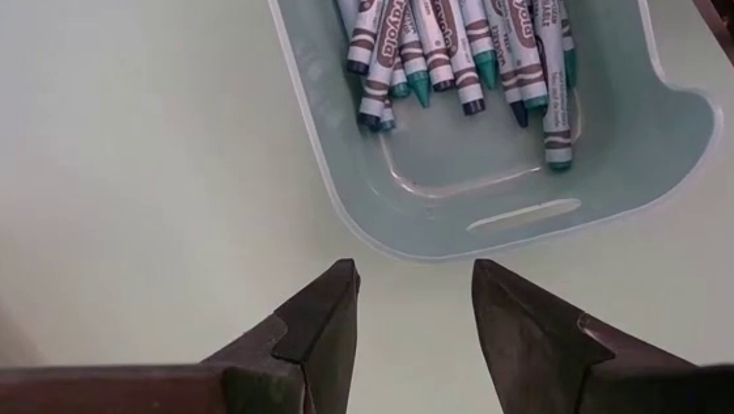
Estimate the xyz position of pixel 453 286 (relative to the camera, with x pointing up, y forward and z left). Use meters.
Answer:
(-0.033, 0.174, -0.036)

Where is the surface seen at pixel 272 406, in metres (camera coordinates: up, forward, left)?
(-0.022, 0.047, 0.010)

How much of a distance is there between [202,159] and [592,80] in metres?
0.156

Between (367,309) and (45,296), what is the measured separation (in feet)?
0.491

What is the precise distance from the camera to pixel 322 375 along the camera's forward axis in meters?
0.069

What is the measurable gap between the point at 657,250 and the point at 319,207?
0.445 ft

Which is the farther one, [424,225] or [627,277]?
[627,277]

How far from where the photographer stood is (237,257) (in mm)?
184

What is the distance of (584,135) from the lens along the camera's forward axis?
0.155 m

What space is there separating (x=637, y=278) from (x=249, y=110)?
0.171m

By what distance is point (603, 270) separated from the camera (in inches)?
6.55

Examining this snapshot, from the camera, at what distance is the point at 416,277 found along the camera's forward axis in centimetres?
17.6

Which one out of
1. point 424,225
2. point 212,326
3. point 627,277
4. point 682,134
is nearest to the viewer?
point 682,134

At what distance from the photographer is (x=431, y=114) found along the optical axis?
165 millimetres

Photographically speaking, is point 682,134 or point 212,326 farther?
point 212,326

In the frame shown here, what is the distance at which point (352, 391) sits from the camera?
183 millimetres

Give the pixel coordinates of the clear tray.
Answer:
(332, 164)

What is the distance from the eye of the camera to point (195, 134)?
0.593ft
